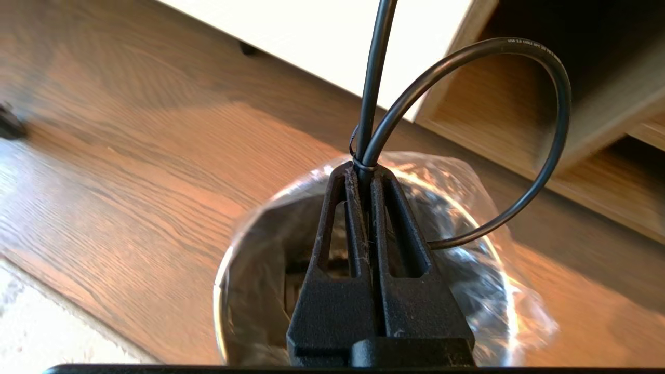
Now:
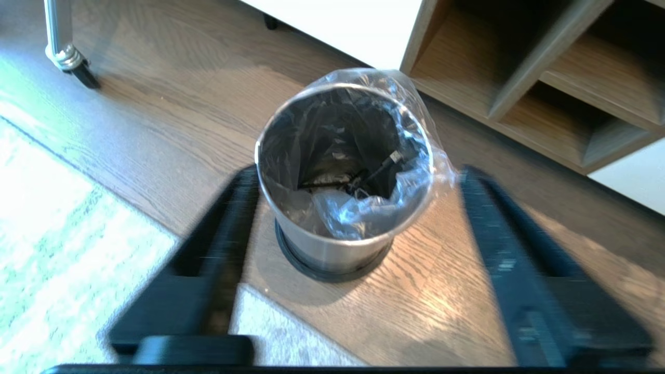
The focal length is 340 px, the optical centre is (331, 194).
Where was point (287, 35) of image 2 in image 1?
[268, 62]
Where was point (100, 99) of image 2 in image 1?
[27, 153]
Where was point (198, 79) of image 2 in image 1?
[157, 122]
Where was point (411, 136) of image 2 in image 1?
[472, 258]
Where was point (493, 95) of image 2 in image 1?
[540, 142]
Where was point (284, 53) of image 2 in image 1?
[266, 85]
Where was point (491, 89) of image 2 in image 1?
[536, 133]
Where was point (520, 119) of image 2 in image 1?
[579, 173]
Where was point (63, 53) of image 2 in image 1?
out of view
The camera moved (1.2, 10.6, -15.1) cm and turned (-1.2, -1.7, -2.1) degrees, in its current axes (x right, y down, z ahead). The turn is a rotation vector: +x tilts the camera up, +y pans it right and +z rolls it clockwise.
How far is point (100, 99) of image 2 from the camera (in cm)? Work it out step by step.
Match in image 1: (27, 153)
Lens distortion: small
Without the rotation = (27, 153) rotated by (1.2, 1.7, 2.1) degrees = (46, 136)
Disparity in x = 46 − 100 = -54 px
Pixels from centre = 46 − 331 = -285 px
Depth = (focal length × move right − pixels from centre × move ahead) ÷ disparity = (340 × 1.2 − (-285) × (-15.1)) ÷ (-54) = (408 − 4303.5) ÷ (-54) = -3895.5 ÷ (-54) = 72.1 cm
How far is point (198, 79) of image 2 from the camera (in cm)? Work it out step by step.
Match in image 1: (157, 122)
Lens distortion: small
Without the rotation = (157, 122) rotated by (1.2, 1.7, 2.1) degrees = (172, 110)
Disparity in y = 110 − 79 = 31 px
Pixels from centre = 110 − 194 = -84 px
Depth = (focal length × move down − pixels from centre × move ahead) ÷ disparity = (340 × 10.6 − (-84) × (-15.1)) ÷ 31 = (3604 − 1268.4) ÷ 31 = 2335.6 ÷ 31 = 75.3 cm
